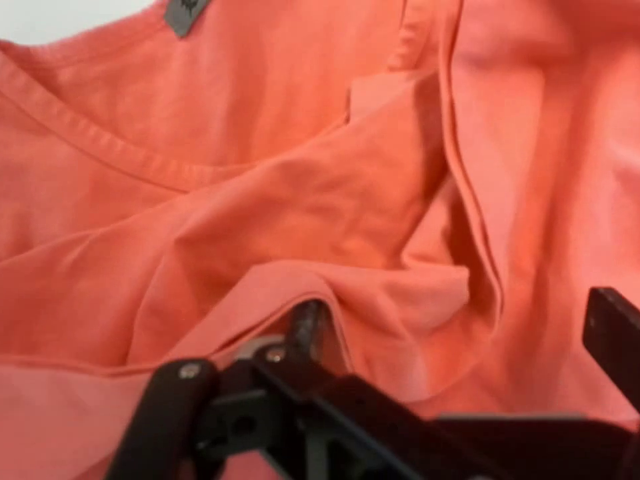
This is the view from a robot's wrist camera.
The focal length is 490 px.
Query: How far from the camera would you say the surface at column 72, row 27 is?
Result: 8.8 in
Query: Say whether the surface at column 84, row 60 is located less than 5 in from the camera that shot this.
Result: No
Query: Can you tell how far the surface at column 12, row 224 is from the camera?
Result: 8.3 in
